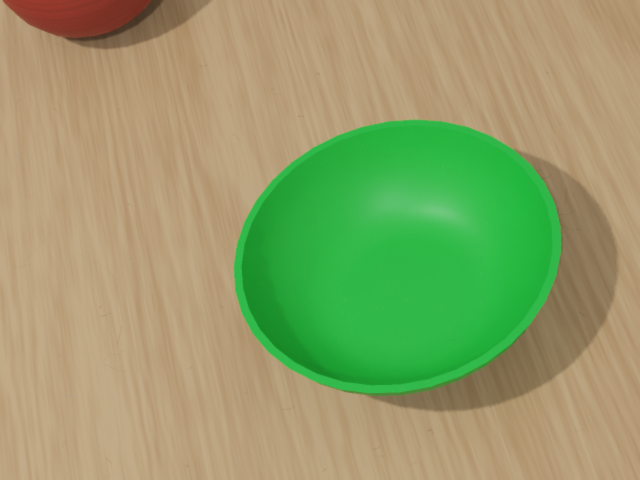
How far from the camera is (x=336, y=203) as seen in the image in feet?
1.825

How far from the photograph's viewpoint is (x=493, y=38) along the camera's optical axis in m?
0.608

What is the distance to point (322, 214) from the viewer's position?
21.85 inches

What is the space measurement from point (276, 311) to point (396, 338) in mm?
45

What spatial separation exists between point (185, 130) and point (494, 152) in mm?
147

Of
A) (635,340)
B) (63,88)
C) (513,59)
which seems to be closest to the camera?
(635,340)

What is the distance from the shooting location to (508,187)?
0.534 metres

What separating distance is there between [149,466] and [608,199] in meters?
0.200

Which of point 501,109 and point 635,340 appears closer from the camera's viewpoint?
point 635,340

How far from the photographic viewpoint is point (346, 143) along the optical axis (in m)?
0.550

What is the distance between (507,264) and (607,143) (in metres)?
0.072

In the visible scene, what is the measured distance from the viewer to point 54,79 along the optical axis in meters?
0.649

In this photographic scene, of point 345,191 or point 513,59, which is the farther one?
point 513,59

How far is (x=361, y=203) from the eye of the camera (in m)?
0.558

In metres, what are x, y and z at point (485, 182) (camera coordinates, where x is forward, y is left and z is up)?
(0.542, -0.062, 0.022)

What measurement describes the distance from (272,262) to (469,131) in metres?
0.089

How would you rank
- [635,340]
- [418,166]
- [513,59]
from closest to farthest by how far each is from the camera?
[635,340]
[418,166]
[513,59]

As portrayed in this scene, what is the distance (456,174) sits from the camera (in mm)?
548

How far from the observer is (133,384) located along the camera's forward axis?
545 mm

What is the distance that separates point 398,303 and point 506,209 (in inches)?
2.10

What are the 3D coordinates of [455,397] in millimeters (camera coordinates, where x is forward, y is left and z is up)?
(513, -48, -56)

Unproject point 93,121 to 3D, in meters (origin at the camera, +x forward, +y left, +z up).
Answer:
(0.629, 0.099, 0.052)

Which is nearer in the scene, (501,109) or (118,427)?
(118,427)
